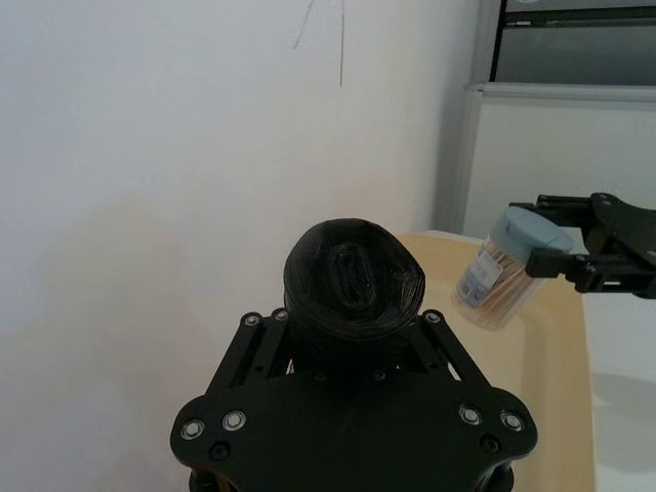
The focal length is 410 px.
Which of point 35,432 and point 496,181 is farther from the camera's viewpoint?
point 496,181

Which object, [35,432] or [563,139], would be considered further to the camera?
[563,139]

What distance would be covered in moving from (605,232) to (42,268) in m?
0.33

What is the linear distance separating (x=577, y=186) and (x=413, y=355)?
839mm

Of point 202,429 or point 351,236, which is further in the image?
point 351,236

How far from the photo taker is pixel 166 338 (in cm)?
27.9

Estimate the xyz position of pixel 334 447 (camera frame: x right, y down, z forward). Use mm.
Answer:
(2, 52, 104)

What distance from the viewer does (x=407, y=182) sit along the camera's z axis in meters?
0.71

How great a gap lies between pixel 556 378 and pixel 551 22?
99.9 centimetres

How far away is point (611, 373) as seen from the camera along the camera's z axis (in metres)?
0.52

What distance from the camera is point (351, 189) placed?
50.4 cm

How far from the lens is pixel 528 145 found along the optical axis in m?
0.82

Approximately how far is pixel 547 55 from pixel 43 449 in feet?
4.16

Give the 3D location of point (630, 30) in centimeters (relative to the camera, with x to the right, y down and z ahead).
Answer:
(73.3, -52.4, 96.5)

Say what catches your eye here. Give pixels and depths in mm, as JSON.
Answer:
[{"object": "roll", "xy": [355, 283], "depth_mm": 134}]

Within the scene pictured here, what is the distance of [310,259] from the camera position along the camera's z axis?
0.14 m

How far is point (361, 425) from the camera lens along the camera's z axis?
0.11 meters

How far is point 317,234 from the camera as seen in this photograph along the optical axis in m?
0.14
